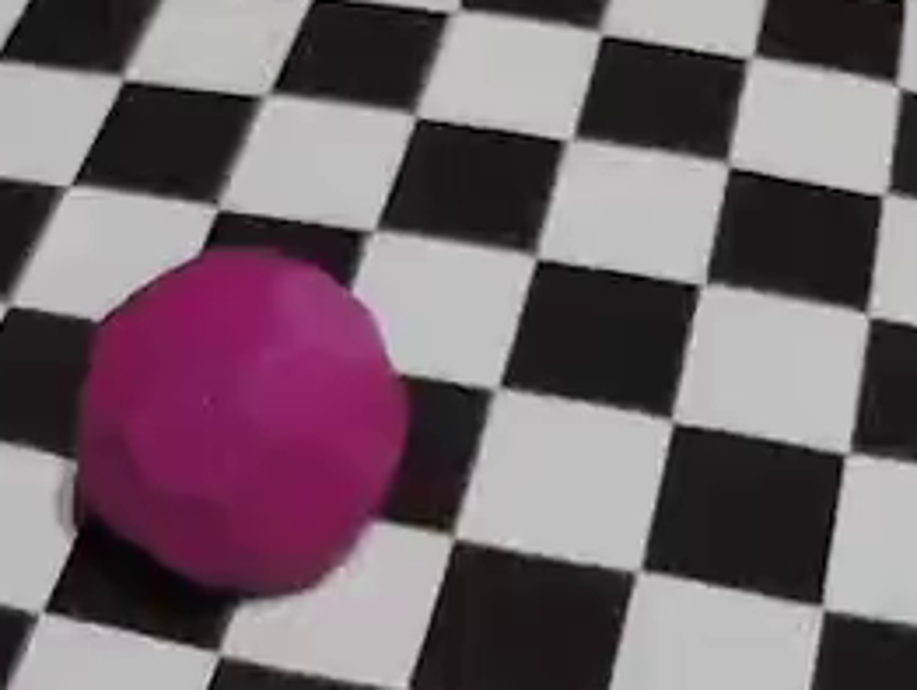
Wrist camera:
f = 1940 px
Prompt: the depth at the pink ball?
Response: about 18.0cm

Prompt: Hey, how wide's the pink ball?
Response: about 3.3cm

